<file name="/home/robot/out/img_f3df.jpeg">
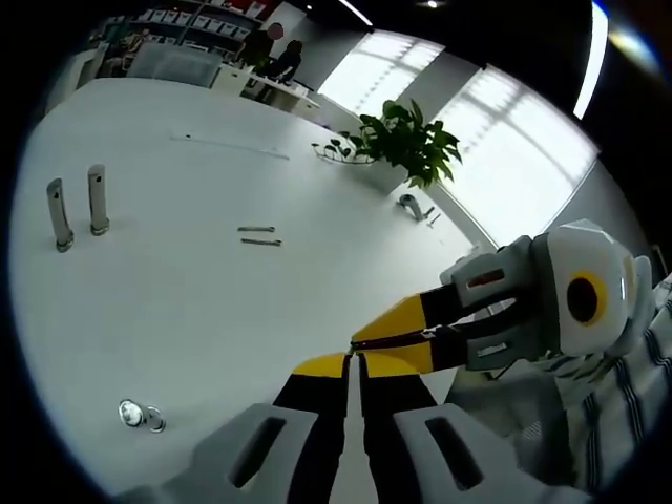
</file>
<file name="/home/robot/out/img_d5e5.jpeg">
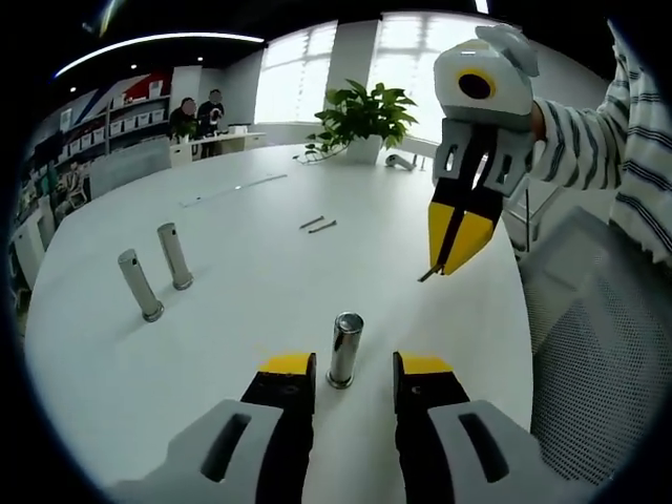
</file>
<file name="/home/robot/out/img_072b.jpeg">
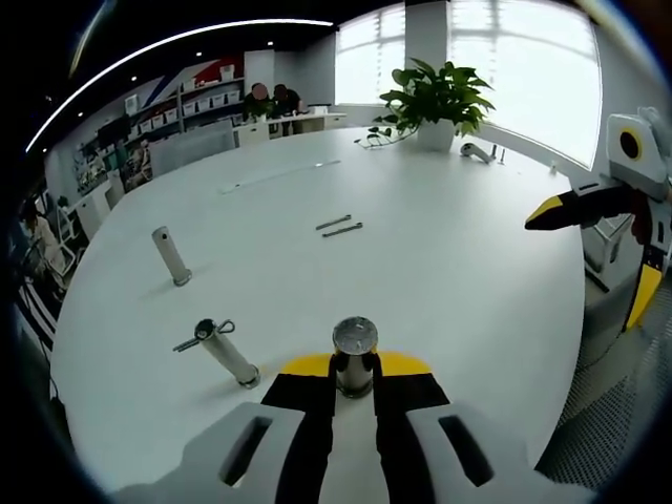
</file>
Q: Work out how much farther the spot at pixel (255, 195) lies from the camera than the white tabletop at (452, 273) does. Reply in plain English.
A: Around 0.150 m, I think.
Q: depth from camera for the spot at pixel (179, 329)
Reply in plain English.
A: 0.150 m or so.
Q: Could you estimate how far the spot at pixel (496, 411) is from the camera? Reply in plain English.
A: The camera is 0.102 m from the spot at pixel (496, 411).
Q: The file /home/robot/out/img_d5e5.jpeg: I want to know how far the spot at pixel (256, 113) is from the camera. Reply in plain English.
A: I'd estimate 3.210 m.
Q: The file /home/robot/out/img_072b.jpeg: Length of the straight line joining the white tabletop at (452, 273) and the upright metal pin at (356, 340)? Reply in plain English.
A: ~0.158 m
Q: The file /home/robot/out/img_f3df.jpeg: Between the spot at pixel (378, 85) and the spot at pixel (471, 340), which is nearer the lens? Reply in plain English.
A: The spot at pixel (471, 340) is closer.
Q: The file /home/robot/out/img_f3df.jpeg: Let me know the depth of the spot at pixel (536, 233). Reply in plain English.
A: The spot at pixel (536, 233) sits about 1.690 m away.
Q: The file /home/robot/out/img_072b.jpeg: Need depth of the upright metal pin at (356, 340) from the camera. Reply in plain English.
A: That's 0.093 m.
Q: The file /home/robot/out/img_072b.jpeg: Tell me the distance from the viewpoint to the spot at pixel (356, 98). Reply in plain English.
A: Roughly 3.020 m.
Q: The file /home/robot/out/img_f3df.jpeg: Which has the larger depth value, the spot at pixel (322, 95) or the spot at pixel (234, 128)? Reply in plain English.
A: The spot at pixel (322, 95), it's more distant.
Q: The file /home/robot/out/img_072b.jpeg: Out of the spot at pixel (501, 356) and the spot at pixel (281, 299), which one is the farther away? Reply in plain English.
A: That's the spot at pixel (281, 299).
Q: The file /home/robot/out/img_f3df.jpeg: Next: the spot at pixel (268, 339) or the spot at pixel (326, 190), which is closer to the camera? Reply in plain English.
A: The spot at pixel (268, 339) is in front.
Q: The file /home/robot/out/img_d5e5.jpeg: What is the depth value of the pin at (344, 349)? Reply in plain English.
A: I'd say 0.110 m.
